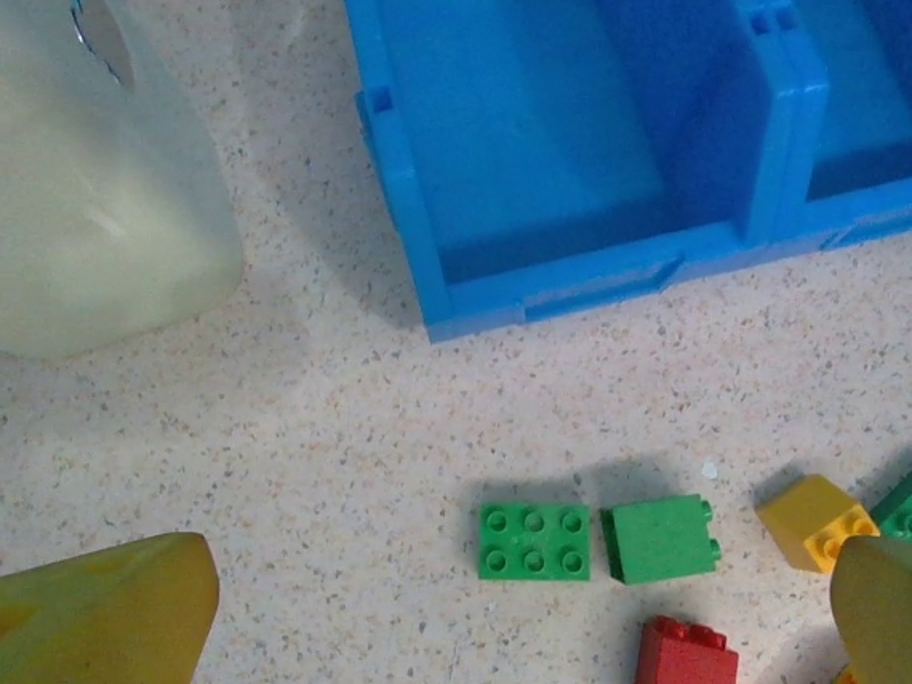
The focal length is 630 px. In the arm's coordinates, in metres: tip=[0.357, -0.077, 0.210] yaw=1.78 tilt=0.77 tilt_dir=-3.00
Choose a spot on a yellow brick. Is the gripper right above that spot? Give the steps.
Yellow brick: pixel (808, 521)
Spot straight below the gripper: (497, 544)
Error right in the picture ≈ 0.135 m
Error up in the picture ≈ 0.010 m
Picture right, in the arm's axes = (cos(yaw), sin(yaw)) = (cos(1.78), sin(1.78)) = (-0.208, 0.978)
Picture up, in the arm's axes = (-sin(yaw), cos(yaw)) = (-0.978, -0.208)
Move = error right × picture right + error up × picture up = 0.135 × (-0.208, 0.978) + 0.010 × (-0.978, -0.208) = (-0.038, 0.130) m
Target = tip + move = (0.357, -0.077) + (-0.038, 0.130) = (0.319, 0.053) m
Distance to move = √((-0.038)² + 0.130²) = 0.135 m
Lined up (within 0.02 m)? 0.135 ≥ 0.02, so no
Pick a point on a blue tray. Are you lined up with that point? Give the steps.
Blue tray: pixel (599, 128)
Spot straight below the gripper: (497, 544)
Error right in the picture ≈ 0.053 m
Error up in the picture ≈ 0.216 m
Picture right, in the arm's axes = (cos(yaw), sin(yaw)) = (cos(1.78), sin(1.78)) = (-0.208, 0.978)
Picture up, in the arm's axes = (-sin(yaw), cos(yaw)) = (-0.978, -0.208)
Move = error right × picture right + error up × picture up = 0.053 × (-0.208, 0.978) + 0.216 × (-0.978, -0.208) = (-0.222, 0.007) m
Target = tip + move = (0.357, -0.077) + (-0.222, 0.007) = (0.135, -0.070) m
Distance to move = √((-0.222)² + 0.007²) = 0.222 m
Lined up (within 0.02 m)? 0.222 ≥ 0.02, so no
